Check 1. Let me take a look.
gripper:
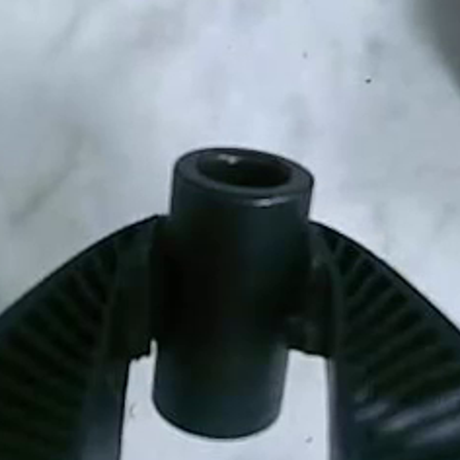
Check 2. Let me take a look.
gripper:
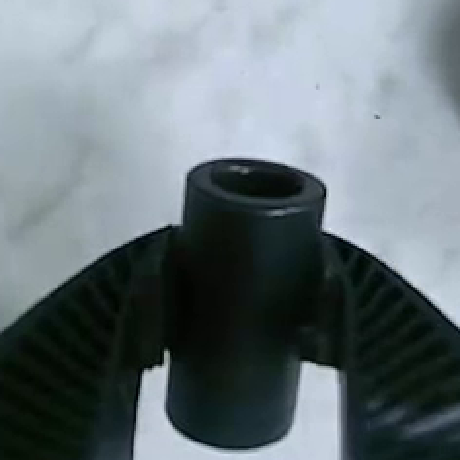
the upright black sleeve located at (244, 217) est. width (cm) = 2
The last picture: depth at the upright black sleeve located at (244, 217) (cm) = 11
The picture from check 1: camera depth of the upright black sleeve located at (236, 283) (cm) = 11
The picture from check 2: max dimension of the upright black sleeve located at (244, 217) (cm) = 4
